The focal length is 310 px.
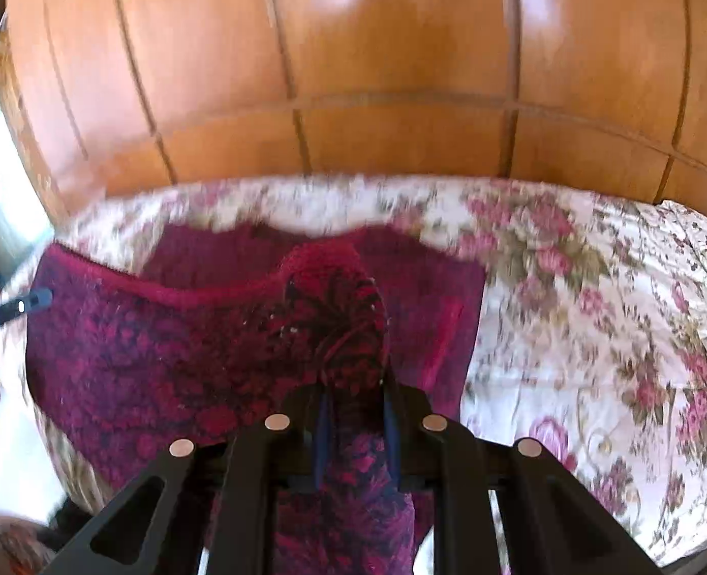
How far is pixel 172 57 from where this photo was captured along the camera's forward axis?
1.413ft

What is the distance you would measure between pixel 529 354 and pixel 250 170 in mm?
625

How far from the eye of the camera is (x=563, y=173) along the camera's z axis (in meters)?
0.464

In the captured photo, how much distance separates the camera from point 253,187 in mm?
545

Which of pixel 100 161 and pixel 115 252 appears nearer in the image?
pixel 115 252

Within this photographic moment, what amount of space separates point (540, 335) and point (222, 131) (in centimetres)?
66.5

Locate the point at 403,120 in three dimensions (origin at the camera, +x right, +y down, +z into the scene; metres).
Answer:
(0.088, -0.290, 0.483)

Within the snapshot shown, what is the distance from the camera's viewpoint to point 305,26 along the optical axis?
14.92 inches

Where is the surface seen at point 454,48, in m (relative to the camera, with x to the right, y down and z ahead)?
(0.159, -0.374, 0.365)

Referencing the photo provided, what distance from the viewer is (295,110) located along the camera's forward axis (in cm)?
50.6

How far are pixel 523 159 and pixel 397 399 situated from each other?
55.1 cm

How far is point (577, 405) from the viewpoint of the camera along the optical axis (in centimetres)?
21.6

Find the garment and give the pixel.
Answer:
(159, 353)

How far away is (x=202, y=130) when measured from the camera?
1.842 ft

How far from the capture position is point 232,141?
57.5cm

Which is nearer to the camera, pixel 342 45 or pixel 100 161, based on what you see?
pixel 342 45

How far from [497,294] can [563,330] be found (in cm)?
8.6

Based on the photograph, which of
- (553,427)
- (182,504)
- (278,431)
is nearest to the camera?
(182,504)
